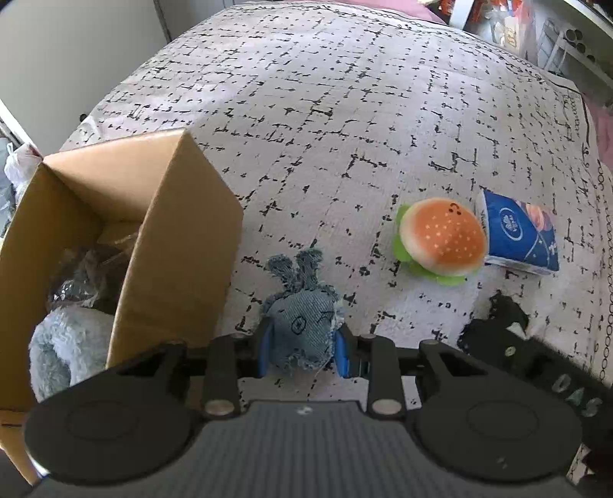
Q1. Looking at this photo, what's the depth of the point at (239,238)? Reply in plain English.
A1. Looks like 17.4 cm.

Q2. In this picture, how far from the camera is the point at (463,293)? Reply in plain English.
A2. Its depth is about 16.4 cm.

Q3. Which has the larger depth value, the point at (444,351) or the point at (506,184)? Reply in plain English.
A3. The point at (506,184) is further.

Q4. How far is the point at (306,287) from where the picture was taken? Reply in plain English.
A4. 14.9 cm.

Q5. At what distance from the camera does the point at (289,234) appear? Reply in plain English.
A5. Estimated at 19.2 cm.

Q6. What's the spatial distance between the point at (506,184) and the point at (444,351)? Reply in plain English.
A6. Around 19.3 cm.

